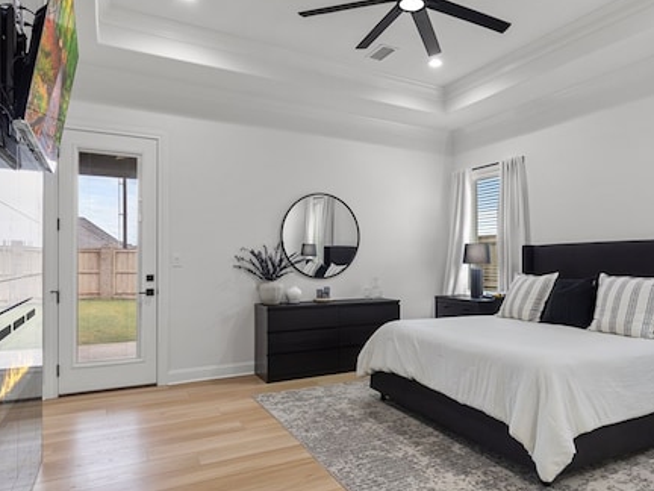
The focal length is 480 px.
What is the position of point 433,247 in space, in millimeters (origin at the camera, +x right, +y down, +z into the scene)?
(1407, 32, 6184)

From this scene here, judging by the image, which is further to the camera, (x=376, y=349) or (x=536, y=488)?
(x=376, y=349)

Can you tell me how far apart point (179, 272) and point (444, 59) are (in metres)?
3.30

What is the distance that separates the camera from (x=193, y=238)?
16.1ft

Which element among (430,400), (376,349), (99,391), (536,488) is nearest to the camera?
(536,488)

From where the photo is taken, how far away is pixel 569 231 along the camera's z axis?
178 inches

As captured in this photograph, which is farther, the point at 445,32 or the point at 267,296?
the point at 267,296

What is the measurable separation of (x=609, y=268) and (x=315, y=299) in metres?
2.96

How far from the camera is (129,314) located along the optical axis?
4708mm

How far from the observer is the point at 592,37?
373 cm

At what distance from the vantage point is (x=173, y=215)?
4.85 meters

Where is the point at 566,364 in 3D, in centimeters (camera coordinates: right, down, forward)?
(125, 62, 236)

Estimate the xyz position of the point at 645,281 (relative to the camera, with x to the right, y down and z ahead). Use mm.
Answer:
(2322, 257, 3253)

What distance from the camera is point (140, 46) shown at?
13.7ft

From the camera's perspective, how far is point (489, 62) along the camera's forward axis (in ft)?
15.4

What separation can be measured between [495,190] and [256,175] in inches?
110

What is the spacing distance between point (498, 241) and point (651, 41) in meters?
2.46

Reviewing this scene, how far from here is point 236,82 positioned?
4.82m

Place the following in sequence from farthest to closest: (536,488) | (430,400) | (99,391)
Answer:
(99,391) > (430,400) > (536,488)

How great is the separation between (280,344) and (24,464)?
2523 mm

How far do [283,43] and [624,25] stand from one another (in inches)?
111

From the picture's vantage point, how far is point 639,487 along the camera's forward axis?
7.44ft

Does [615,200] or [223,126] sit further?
[223,126]
